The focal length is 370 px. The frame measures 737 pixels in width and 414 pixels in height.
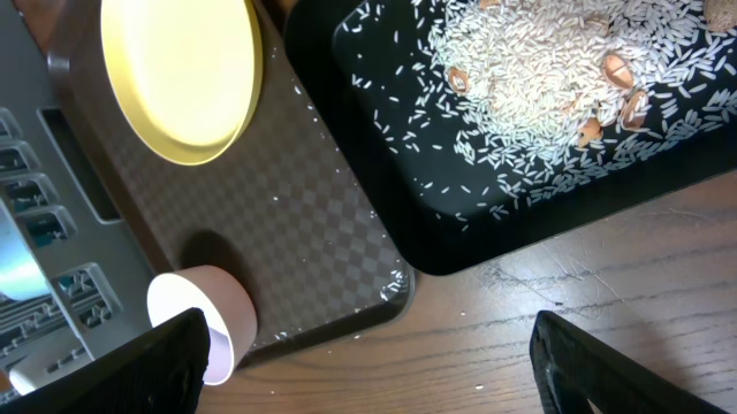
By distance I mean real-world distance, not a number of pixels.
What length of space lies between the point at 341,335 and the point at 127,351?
0.865 feet

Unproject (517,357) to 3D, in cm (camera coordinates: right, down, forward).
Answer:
(10.7, 10.6, 26.0)

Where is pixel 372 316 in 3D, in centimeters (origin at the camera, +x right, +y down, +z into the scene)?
(0.6, 9.0, 30.1)

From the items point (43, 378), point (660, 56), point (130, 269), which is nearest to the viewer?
point (660, 56)

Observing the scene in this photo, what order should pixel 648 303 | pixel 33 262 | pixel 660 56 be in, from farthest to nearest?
pixel 33 262, pixel 648 303, pixel 660 56

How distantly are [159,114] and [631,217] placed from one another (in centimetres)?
38.3

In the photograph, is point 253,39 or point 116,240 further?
point 116,240

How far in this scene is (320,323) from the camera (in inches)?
13.24

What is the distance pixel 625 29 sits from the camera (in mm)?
178

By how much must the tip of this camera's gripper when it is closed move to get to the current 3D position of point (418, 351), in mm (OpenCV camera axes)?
(43, 82, 202)

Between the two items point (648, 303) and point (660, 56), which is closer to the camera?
point (660, 56)

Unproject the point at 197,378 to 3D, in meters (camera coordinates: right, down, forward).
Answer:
(-0.039, 0.040, 0.086)

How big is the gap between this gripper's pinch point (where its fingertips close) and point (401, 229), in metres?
0.152

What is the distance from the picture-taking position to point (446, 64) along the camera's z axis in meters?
0.224

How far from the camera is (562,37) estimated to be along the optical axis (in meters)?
0.190

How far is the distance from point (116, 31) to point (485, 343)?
16.01 inches

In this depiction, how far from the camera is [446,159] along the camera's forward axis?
0.792ft

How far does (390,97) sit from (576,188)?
12.5 centimetres

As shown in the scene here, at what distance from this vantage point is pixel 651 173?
186 mm

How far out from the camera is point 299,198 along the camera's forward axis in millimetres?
306

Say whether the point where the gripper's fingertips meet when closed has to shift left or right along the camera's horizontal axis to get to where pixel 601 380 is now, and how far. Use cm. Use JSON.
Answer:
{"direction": "right", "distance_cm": 4.1}

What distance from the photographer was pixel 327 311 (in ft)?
1.075

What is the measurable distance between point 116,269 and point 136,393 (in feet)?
1.344

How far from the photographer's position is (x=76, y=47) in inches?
15.32

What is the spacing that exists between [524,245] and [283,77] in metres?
0.205

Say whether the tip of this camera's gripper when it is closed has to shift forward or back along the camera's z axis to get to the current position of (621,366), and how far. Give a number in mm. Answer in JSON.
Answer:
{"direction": "back", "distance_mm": 31}

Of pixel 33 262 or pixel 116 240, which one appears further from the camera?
pixel 116 240
